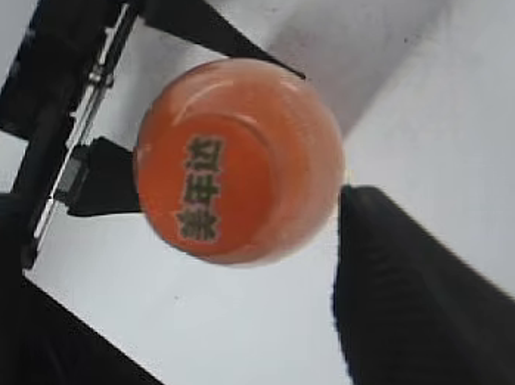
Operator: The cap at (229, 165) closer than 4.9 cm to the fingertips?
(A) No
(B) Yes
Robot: B
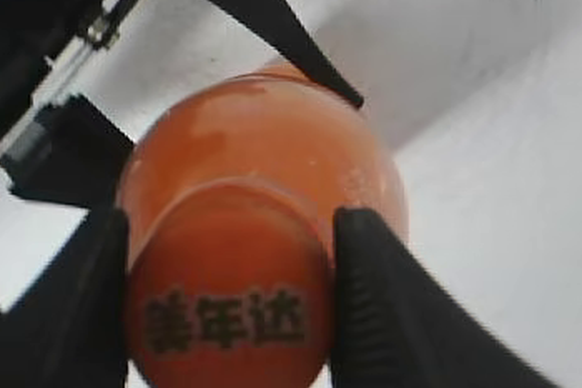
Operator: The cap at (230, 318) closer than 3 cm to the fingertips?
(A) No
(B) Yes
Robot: B
